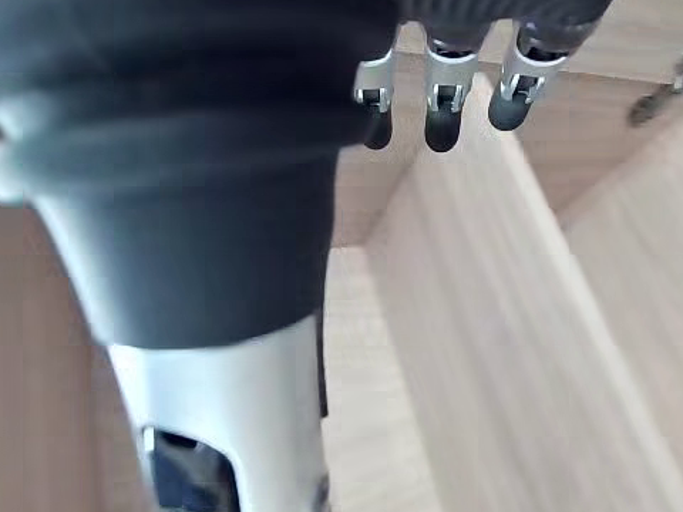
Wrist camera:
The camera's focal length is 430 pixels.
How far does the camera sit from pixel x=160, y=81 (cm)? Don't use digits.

five centimetres

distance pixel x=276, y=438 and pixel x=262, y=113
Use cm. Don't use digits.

five centimetres

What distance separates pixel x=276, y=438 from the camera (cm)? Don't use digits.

seven centimetres

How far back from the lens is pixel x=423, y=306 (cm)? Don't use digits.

forty-nine centimetres

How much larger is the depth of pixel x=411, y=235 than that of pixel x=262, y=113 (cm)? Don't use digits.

forty-four centimetres

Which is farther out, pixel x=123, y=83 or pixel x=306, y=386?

pixel x=306, y=386

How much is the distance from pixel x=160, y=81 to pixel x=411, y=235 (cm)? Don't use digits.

forty-five centimetres

